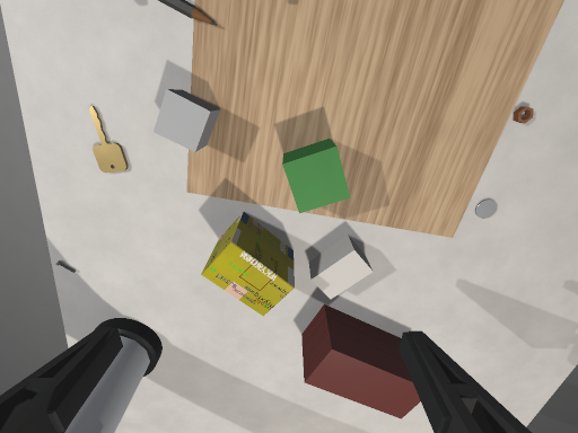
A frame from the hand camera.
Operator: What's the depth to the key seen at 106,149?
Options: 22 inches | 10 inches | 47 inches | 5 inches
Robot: 10 inches
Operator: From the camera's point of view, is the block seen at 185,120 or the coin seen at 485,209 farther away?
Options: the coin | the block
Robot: the coin
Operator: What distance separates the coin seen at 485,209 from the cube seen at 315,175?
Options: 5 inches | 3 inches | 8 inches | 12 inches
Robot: 8 inches
